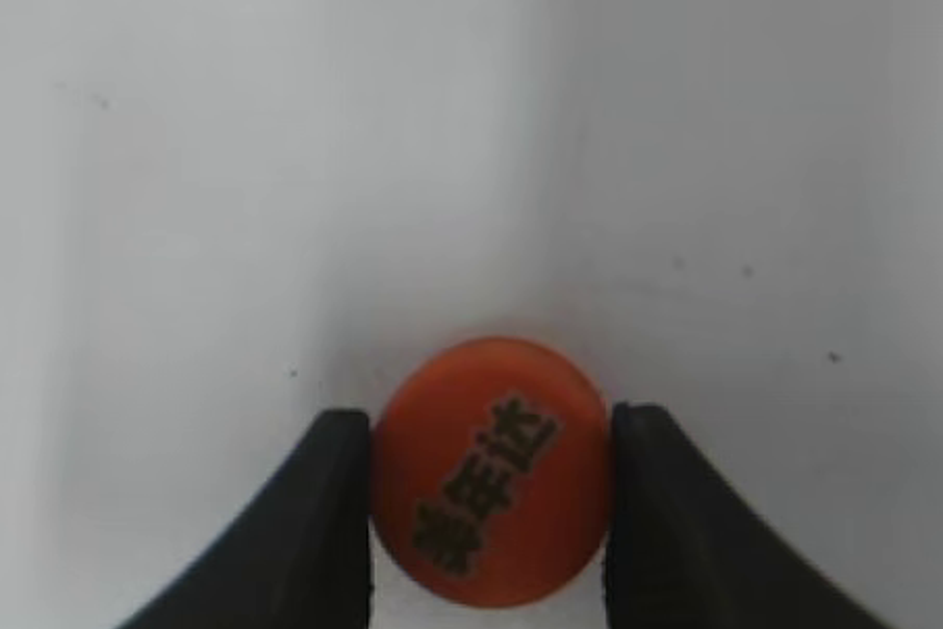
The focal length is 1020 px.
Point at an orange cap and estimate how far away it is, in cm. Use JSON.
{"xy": [492, 440], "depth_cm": 11.1}
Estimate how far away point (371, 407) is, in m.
0.127
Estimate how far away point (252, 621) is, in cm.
7.7
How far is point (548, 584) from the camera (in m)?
0.112
